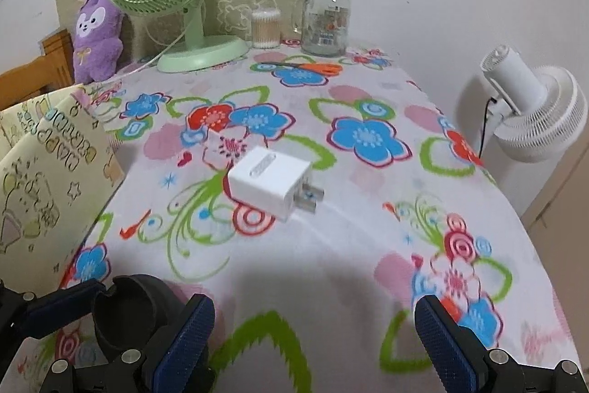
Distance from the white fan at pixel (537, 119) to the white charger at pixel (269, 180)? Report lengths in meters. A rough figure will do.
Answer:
Best guess: 0.61 m.
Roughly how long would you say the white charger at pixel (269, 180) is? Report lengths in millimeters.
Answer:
Somewhere around 61 mm.
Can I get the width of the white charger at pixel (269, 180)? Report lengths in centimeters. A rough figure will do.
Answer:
Maybe 4 cm.
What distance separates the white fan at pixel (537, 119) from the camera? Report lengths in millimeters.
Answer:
Roughly 436 mm from the viewpoint.
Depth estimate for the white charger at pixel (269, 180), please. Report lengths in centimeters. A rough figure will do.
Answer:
Maybe 18 cm.
